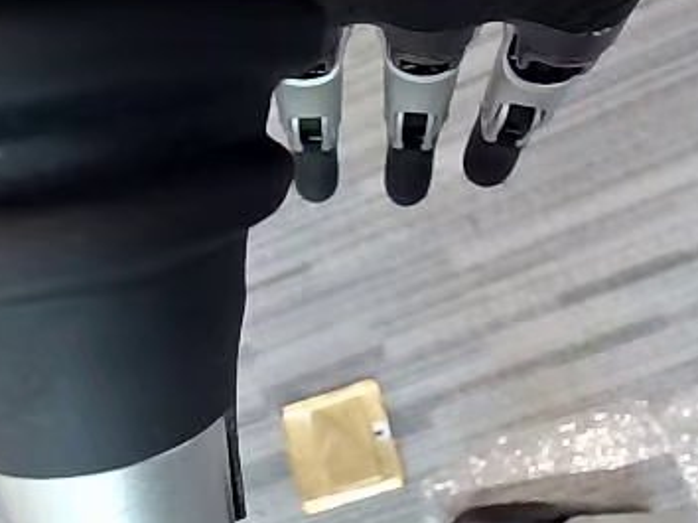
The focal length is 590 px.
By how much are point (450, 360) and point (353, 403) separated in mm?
110

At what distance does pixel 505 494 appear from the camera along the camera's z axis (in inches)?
22.07

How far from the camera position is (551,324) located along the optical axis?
23.63 inches

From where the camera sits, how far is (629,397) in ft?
1.857

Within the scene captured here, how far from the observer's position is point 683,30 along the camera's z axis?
26.75 inches

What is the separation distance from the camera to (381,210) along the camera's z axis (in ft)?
2.231

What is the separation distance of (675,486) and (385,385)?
11.00 inches

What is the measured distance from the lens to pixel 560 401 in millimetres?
575

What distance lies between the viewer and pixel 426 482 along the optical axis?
1.888ft

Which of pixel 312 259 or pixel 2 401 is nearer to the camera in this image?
pixel 2 401

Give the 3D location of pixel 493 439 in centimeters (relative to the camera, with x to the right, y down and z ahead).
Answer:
(14.3, 17.5, 57.6)

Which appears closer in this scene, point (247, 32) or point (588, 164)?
point (247, 32)

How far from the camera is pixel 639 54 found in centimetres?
68.1

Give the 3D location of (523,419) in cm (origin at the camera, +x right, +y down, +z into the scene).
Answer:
(17.1, 15.5, 57.6)

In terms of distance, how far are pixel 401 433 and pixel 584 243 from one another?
270 mm

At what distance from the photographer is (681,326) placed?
57.9 centimetres

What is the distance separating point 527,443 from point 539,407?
0.036 meters

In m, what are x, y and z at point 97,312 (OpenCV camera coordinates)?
(-0.020, 0.004, 0.047)

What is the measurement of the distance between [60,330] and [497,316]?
0.597 m

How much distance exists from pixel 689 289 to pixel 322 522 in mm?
427
